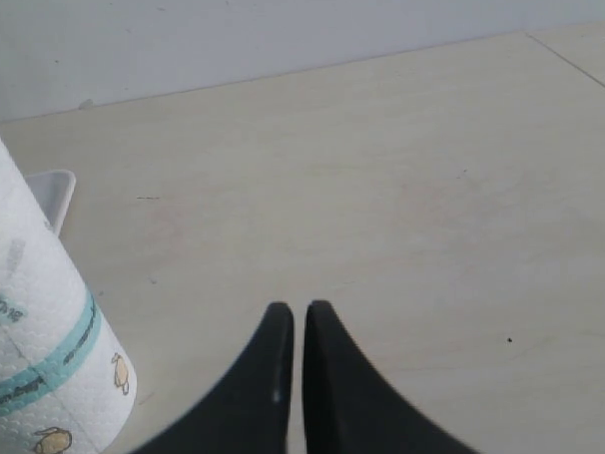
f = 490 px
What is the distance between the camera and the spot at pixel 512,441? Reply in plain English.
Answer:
I'd say 25.2 centimeters.
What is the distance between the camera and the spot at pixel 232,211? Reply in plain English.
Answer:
I'd say 43.3 centimeters.
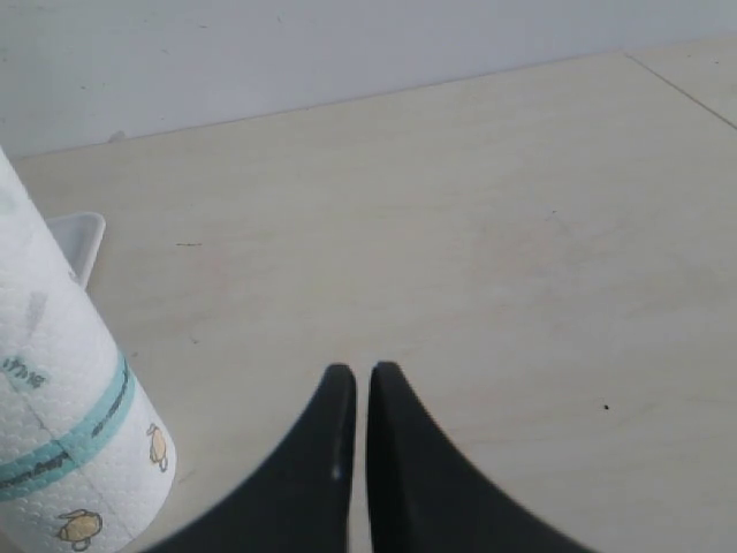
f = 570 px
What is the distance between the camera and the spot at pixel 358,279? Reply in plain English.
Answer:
I'd say 40.3 centimeters.
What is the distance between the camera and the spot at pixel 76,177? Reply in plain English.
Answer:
I'd say 59.8 centimeters.
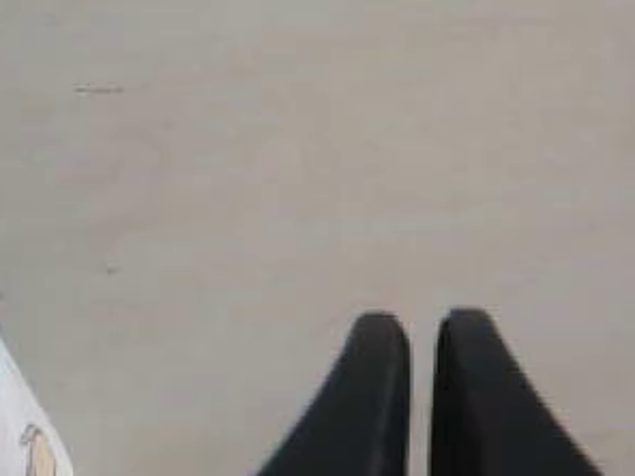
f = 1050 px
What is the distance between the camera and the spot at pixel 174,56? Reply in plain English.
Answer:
I'd say 48.5 centimeters.
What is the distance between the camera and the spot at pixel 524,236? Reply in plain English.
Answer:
I'd say 35.7 centimeters.
